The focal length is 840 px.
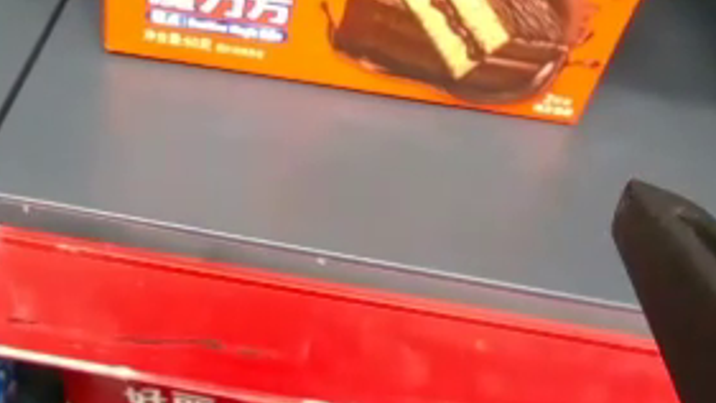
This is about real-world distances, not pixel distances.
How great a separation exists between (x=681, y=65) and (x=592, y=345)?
0.577ft

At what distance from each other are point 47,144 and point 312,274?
0.096 m

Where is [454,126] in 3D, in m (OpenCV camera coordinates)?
(0.034, -0.027, 0.314)

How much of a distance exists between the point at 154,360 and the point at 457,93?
0.147 m

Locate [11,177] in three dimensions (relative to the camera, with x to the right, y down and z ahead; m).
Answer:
(-0.108, -0.008, 0.247)

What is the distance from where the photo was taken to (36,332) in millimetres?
249

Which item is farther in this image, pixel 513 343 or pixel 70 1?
pixel 70 1

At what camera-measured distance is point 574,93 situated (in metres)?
0.318

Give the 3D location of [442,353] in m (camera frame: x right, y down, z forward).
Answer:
(0.024, 0.046, 0.257)

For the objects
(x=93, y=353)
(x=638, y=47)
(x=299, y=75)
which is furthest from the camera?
(x=638, y=47)

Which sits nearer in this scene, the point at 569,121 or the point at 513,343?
the point at 513,343

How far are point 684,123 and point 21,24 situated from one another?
0.261 meters

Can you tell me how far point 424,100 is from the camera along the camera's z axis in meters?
0.320

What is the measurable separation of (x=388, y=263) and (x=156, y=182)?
77 millimetres

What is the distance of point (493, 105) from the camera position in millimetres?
321

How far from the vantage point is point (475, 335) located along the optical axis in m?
0.255

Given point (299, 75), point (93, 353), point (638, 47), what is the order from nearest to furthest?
point (93, 353) < point (299, 75) < point (638, 47)

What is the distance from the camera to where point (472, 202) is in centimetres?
28.5

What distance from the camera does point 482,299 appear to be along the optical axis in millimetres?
258

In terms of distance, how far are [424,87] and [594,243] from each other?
82 mm

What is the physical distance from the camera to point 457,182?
0.951 ft

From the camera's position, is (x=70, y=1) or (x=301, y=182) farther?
(x=70, y=1)

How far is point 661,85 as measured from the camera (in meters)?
0.368
